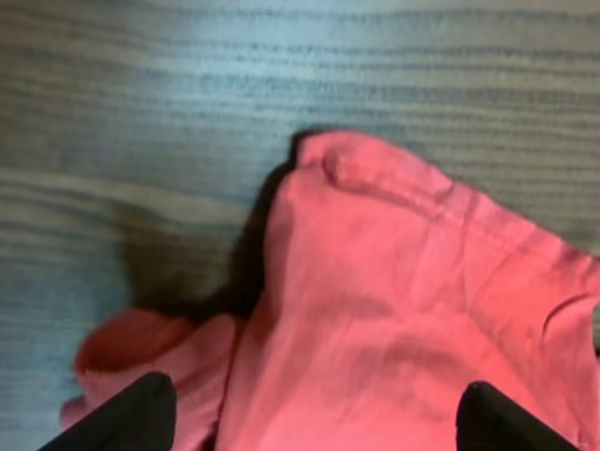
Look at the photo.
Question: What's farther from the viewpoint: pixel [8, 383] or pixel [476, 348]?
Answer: Probably pixel [476, 348].

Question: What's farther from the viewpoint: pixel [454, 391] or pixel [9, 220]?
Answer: Probably pixel [454, 391].

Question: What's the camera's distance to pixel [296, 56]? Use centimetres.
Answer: Looks like 18.3 centimeters.

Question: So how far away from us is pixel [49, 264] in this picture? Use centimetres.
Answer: Maybe 18.1 centimeters.

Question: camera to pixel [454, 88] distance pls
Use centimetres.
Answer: The depth is 20.4 centimeters.

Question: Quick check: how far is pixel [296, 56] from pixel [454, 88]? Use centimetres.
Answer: Approximately 7.0 centimeters.

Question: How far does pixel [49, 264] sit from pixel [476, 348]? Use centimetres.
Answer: roughly 18.5 centimeters

